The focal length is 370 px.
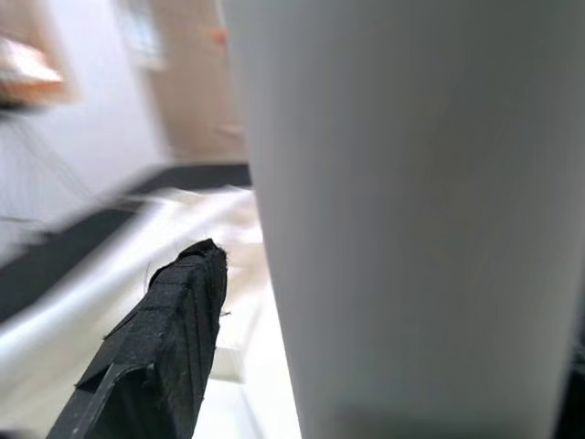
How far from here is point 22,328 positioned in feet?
1.066

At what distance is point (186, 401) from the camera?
6.8cm

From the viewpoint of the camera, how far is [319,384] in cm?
6.5

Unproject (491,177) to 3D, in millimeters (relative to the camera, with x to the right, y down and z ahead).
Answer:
(22, -4, 41)

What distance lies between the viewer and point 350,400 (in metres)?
0.062

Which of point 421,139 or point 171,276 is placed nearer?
point 421,139

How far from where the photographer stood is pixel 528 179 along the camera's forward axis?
0.040m

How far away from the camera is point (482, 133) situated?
3.9 cm

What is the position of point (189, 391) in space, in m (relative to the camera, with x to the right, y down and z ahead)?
(-0.019, 0.033, 0.070)

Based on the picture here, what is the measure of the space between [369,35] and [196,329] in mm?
62

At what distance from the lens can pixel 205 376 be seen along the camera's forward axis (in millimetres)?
78

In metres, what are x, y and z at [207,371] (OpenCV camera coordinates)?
(-0.018, 0.033, 0.080)

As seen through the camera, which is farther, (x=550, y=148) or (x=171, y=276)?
(x=171, y=276)

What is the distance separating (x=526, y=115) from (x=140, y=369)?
2.44 inches

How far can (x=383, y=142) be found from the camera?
4.3 centimetres

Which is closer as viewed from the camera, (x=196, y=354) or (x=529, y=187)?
(x=529, y=187)

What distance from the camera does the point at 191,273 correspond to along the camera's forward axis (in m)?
0.083
